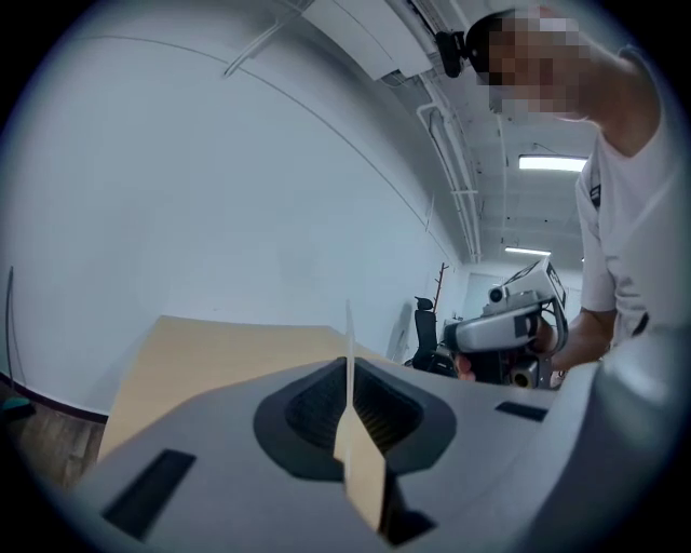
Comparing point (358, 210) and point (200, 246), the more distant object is point (358, 210).
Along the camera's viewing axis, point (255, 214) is 72 centimetres out.
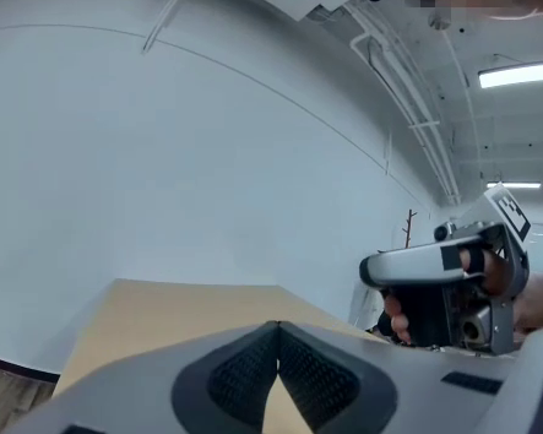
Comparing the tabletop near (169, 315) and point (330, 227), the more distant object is point (330, 227).
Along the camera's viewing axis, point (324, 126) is 144 centimetres out.
